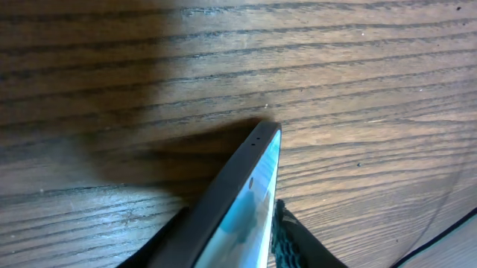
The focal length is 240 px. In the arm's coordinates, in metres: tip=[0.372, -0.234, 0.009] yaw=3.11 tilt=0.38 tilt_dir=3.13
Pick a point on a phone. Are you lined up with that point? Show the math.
Phone: pixel (250, 189)
Where the gripper would land: (236, 219)
Error right in the image ≈ -0.001 m
Error up in the image ≈ 0.024 m
Image right, in the arm's axes = (cos(yaw), sin(yaw)) = (cos(3.11), sin(3.11)) = (-1.000, 0.032)
Image up, in the arm's axes = (-sin(yaw), cos(yaw)) = (-0.032, -1.000)
Move = error right × image right + error up × image up = -0.001 × (-1.000, 0.032) + 0.024 × (-0.032, -1.000) = (0.000, -0.024) m
Target = tip + move = (0.372, -0.234) + (0.000, -0.024) = (0.372, -0.258) m
Length of the move = √(0.000² + (-0.024)²) = 0.024 m
Lined up (within 0.02 m)? 0.024 ≥ 0.02, so no
